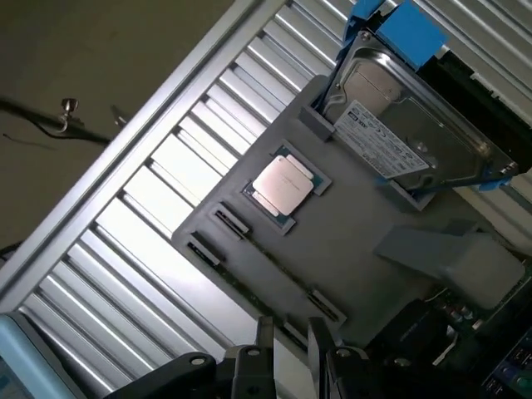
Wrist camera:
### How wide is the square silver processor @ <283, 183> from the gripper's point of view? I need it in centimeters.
approximately 4.9 cm

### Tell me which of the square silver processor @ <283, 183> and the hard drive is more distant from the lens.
the square silver processor

